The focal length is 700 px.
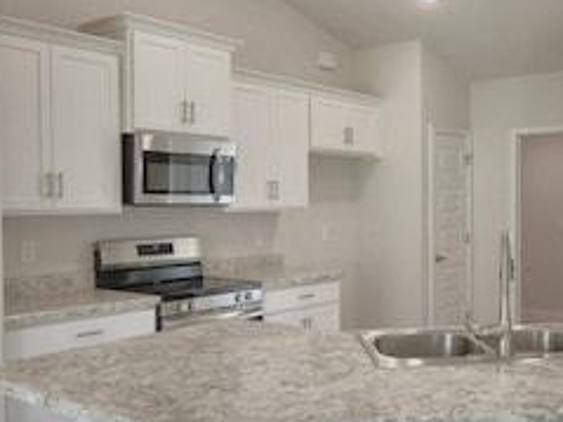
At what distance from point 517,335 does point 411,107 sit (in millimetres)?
3446

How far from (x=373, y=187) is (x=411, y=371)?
158 inches

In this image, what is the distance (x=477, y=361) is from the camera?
2012mm

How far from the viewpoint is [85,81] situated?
3.78 metres

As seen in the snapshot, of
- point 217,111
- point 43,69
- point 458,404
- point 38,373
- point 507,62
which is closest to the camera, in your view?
point 458,404

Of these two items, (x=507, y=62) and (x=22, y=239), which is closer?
(x=22, y=239)

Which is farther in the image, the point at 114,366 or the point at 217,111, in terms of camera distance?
the point at 217,111

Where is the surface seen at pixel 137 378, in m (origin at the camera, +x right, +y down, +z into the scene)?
(-0.38, 0.46, 1.97)

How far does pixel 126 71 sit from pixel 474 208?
3.59m

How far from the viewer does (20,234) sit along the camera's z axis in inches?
152

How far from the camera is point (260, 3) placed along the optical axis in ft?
17.1

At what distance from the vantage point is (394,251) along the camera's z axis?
572 centimetres

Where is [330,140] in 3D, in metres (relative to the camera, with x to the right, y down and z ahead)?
(0.41, -0.54, 5.35)

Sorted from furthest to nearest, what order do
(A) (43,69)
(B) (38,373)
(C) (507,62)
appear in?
1. (C) (507,62)
2. (A) (43,69)
3. (B) (38,373)

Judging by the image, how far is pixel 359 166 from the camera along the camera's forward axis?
235 inches

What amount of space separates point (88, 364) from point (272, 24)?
370cm

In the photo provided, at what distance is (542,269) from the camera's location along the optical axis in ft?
25.1

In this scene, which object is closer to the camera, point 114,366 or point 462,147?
point 114,366

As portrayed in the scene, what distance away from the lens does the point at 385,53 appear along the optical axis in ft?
18.9

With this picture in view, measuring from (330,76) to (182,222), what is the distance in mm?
1912

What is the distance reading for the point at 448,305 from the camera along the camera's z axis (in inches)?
236

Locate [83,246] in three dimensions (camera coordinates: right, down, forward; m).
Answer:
(-1.08, 0.20, 4.15)

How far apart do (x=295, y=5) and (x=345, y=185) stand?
1.51 m
